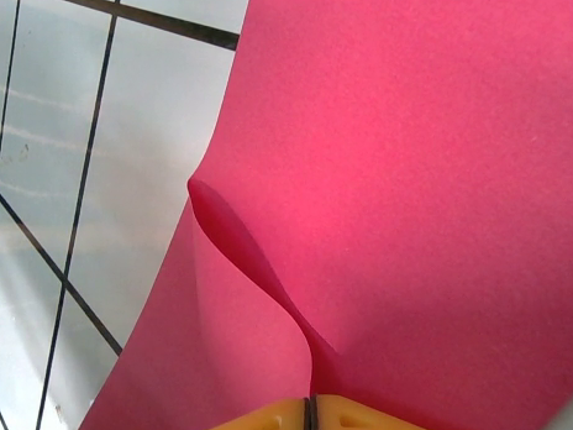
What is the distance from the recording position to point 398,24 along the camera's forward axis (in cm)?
8.5

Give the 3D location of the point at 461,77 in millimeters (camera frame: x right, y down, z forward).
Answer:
(27, -21, 76)

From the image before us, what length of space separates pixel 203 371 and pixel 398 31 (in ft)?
0.29

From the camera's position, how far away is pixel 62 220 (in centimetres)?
19.2

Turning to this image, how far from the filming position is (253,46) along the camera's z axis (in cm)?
11.4

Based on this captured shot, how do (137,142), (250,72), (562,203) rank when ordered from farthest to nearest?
(137,142) > (250,72) > (562,203)

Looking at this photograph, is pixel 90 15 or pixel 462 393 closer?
pixel 462 393

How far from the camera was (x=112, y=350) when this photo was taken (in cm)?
16.1

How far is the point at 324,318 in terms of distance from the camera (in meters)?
0.09

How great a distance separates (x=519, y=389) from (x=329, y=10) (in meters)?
0.07

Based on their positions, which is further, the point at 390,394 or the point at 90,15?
the point at 90,15

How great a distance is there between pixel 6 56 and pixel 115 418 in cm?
18.6

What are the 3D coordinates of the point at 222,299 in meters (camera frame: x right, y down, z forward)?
(-0.015, 0.020, 0.116)

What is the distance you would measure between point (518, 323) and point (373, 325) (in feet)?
0.08

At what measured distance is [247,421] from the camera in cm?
7.7

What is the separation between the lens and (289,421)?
7.6 centimetres

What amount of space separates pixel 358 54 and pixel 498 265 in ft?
0.15

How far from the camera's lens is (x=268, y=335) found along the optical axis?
0.10 metres

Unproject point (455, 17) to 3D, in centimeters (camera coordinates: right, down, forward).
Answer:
(2.6, -3.1, 7.7)

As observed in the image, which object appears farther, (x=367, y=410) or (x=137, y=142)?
(x=137, y=142)

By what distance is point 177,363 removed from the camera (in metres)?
0.13

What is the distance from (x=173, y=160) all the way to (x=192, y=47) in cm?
3.0

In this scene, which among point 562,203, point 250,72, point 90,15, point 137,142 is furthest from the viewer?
point 90,15
